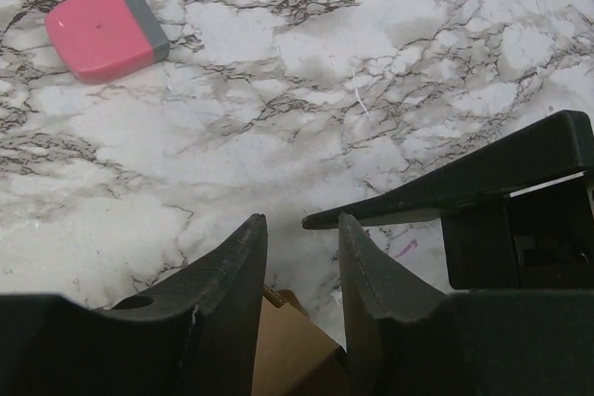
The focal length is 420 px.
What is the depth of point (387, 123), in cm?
30.6
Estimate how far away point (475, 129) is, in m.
0.34
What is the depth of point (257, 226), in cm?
12.9
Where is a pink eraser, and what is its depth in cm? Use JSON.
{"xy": [107, 36], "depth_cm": 21.7}
